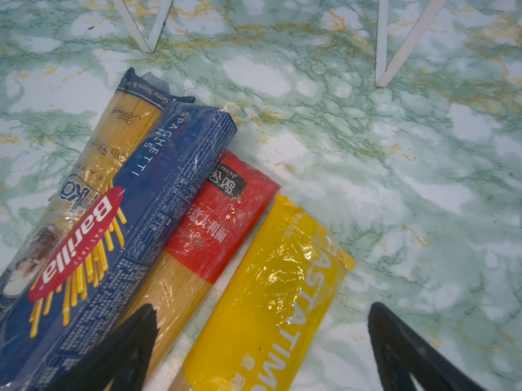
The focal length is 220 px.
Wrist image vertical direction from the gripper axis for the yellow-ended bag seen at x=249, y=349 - down
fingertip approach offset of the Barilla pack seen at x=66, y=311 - 2.8 centimeters
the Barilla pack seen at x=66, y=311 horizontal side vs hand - left
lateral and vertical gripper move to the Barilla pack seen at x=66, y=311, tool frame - left by 11.9 centimeters; down by 3.6 centimeters
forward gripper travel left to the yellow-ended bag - 3.2 centimeters
